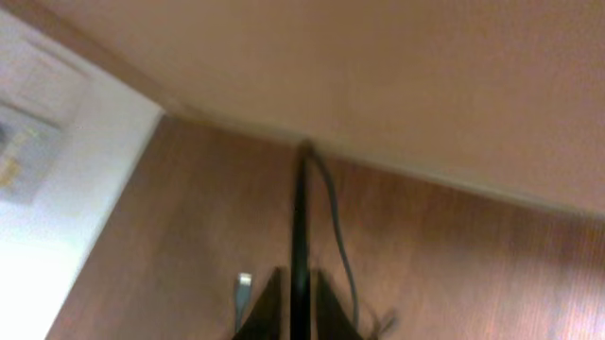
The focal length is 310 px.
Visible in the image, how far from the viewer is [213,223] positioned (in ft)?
1.568

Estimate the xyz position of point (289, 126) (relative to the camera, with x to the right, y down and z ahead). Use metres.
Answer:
(-0.014, -0.061, 0.441)

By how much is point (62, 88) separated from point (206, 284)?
1.229 ft

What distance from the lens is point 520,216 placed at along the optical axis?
1.084ft

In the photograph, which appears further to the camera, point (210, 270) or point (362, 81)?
point (210, 270)

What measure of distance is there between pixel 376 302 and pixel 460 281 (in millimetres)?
94

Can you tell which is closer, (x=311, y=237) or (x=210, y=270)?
(x=311, y=237)

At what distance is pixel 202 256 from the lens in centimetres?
46.3

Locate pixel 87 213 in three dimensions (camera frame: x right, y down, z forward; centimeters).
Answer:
(-38.5, 8.2, 55.1)

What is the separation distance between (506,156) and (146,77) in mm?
546

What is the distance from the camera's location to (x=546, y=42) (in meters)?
0.154

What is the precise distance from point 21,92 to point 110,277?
0.315 meters

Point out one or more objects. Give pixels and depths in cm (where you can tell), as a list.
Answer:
- black cable [337, 227]
- silver-tipped plug [244, 285]: 42.2 cm

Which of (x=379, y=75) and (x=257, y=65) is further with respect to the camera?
(x=257, y=65)

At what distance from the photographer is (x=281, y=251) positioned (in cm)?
42.0

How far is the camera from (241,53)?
0.300 meters

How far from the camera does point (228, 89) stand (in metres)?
0.409

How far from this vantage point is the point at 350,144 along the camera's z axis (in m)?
0.404
